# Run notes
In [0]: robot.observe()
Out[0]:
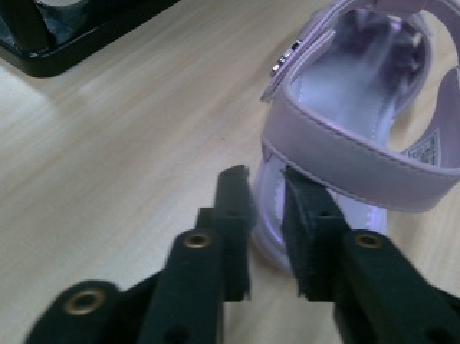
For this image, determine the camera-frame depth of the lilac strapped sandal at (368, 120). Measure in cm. 16.2 centimeters
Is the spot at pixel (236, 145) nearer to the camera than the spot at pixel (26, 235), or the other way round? The spot at pixel (26, 235)
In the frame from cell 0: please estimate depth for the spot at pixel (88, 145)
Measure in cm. 15.0 centimeters
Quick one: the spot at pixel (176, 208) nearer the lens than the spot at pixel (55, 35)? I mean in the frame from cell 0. Yes
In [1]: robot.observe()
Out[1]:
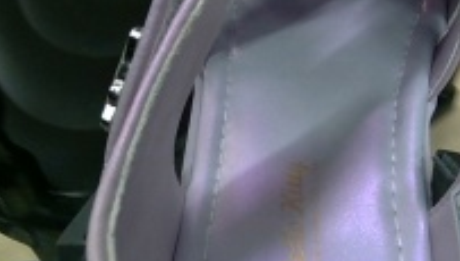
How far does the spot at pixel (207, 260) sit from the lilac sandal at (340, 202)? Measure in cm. 2.7 centimeters
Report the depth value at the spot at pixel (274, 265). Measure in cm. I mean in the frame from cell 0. 11.9 centimeters
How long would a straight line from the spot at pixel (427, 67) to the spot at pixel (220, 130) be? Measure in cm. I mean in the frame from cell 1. 4.7 centimeters
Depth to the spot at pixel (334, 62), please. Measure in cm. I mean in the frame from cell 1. 11.0 centimeters
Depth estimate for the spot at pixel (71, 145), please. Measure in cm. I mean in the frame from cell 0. 14.9 centimeters
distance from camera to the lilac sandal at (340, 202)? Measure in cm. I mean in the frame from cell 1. 9.1 centimeters
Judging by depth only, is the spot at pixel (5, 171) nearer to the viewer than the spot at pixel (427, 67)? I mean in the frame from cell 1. No
